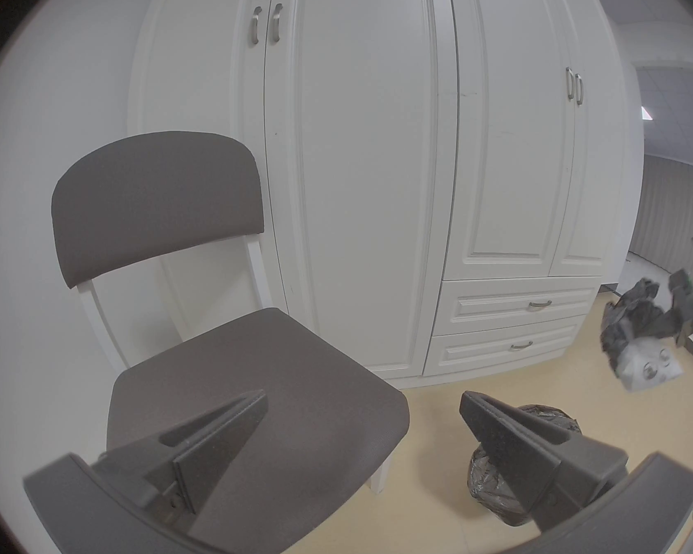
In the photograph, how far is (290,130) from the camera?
37.8 cm

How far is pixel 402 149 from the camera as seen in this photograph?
0.393 meters

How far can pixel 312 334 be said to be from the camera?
367 mm

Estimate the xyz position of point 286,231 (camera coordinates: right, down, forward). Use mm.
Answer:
(-134, -101, 463)

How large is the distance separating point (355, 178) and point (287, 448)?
45.7 centimetres

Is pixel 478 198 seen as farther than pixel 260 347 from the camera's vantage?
Yes

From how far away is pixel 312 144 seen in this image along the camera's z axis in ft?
1.281

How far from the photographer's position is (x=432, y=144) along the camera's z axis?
15.23 inches

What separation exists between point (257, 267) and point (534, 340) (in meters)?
0.968

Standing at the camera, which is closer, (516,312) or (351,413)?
(351,413)

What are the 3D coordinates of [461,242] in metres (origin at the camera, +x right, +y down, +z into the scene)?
(0.278, -0.087, 0.474)

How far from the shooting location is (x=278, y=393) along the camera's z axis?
0.811 feet

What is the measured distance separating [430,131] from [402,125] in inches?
2.42

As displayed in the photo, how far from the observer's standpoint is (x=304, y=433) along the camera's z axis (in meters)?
0.196

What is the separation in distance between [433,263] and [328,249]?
0.834ft

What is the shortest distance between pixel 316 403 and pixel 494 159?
1.938 ft

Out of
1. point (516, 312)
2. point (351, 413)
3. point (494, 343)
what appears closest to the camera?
point (351, 413)

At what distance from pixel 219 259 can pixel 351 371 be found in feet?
1.362

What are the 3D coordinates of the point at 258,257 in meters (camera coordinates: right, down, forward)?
(-0.187, -0.043, 0.438)

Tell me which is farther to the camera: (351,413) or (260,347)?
(260,347)

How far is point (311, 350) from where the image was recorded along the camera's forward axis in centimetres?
32.5

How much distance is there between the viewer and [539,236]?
0.460m

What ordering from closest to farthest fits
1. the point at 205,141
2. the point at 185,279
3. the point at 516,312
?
1. the point at 205,141
2. the point at 185,279
3. the point at 516,312
